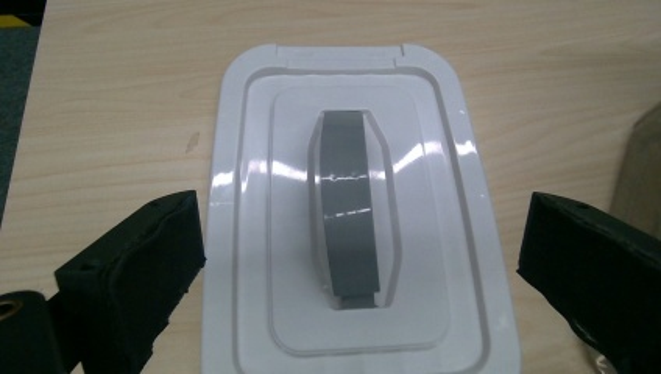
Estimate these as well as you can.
Q1. how long the grey handle at (x=351, y=203) in real life
Reply in plain English.
A1. Around 114 mm long.

Q2. what is distance of the white lid at (x=250, y=156) to the camera
Reply in plain English.
A2. Estimated at 215 mm.

Q3. What's the distance to the grey handle at (x=351, y=203) from the camera position? Reply in plain English.
A3. 168 mm, roughly.

Q4. Quick check: width of the grey handle at (x=351, y=203)? Reply in plain English.
A4. It's about 25 mm across.

